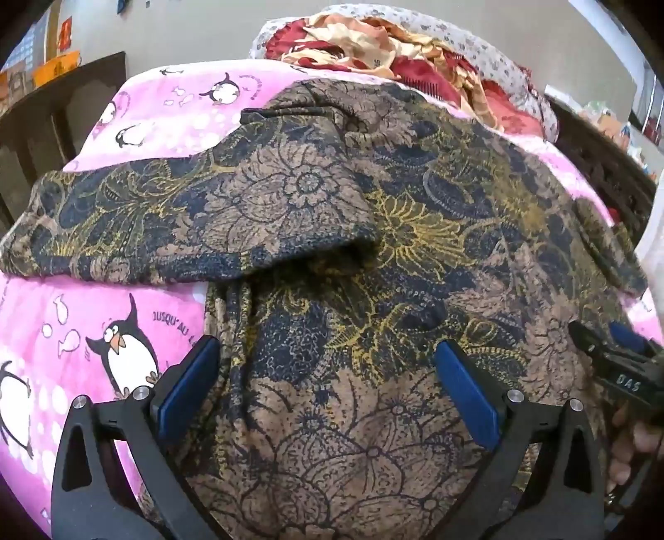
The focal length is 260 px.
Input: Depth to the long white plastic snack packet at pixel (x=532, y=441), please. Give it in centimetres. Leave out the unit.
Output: not visible
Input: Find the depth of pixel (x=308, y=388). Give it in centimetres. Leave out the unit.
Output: 10.2
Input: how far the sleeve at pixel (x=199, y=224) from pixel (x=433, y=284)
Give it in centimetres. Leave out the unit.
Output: 14.1
